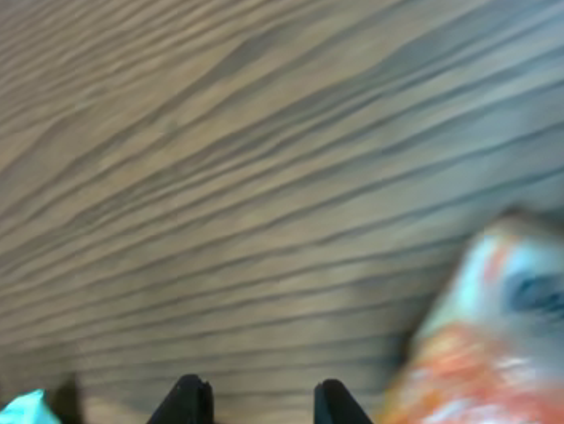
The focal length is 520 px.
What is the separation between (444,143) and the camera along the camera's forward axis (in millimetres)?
136

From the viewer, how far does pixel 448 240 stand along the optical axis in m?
0.14

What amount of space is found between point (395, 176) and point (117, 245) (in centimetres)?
11.5

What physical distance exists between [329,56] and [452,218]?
0.06 meters

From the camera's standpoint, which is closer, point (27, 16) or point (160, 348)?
point (160, 348)

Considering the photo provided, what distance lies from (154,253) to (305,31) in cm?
9.7

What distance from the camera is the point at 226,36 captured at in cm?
16.8

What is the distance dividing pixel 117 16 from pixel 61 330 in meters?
0.14

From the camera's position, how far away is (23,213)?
9.22 inches

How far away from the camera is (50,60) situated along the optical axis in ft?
0.70

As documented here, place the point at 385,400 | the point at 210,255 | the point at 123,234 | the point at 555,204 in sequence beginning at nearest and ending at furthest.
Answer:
the point at 555,204 → the point at 385,400 → the point at 210,255 → the point at 123,234

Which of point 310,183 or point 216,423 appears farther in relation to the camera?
point 216,423

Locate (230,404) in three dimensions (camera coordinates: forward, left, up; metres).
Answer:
(0.181, 0.018, -0.067)

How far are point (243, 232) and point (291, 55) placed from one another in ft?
0.19

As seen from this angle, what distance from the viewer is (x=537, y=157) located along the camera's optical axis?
12.5 cm

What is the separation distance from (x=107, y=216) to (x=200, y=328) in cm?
6.0

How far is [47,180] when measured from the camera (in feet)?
0.73

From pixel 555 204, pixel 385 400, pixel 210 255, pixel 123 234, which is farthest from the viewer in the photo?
pixel 123 234

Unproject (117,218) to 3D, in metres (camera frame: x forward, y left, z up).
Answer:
(0.202, 0.064, -0.002)

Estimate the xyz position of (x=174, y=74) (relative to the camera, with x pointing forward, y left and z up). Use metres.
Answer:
(0.181, 0.037, 0.048)

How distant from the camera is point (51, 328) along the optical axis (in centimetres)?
23.0

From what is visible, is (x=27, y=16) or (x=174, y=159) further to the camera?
(x=27, y=16)

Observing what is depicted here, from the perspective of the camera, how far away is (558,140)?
12.3 centimetres
